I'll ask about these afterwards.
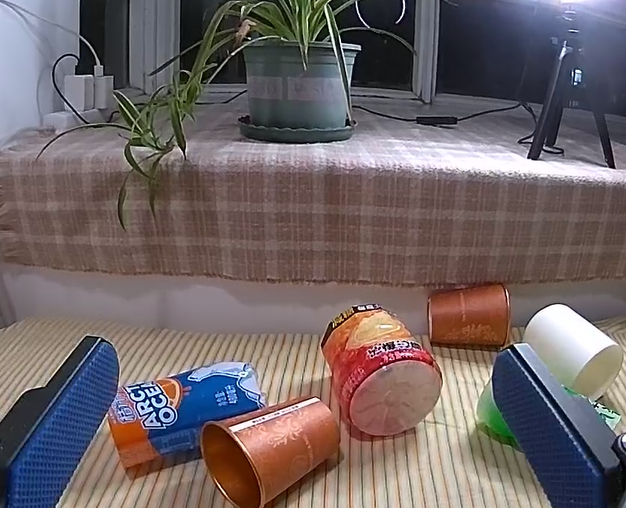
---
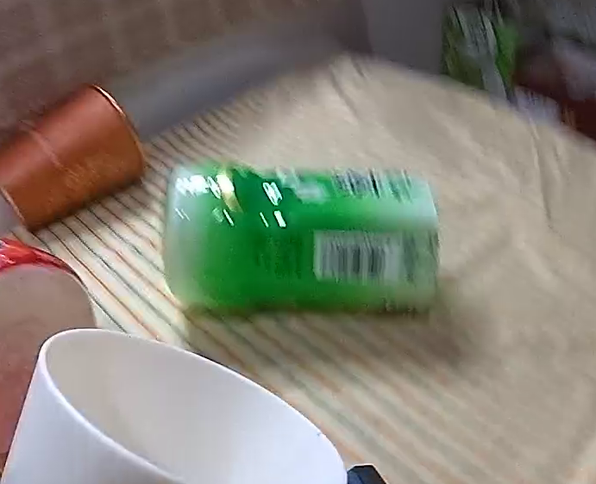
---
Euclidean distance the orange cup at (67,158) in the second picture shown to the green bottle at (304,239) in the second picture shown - 0.158 metres.
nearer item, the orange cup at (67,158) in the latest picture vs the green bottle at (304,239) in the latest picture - The green bottle.
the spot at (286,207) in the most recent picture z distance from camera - 0.218 metres.
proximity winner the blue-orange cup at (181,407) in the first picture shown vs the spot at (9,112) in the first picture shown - The blue-orange cup at (181,407) in the first picture shown.
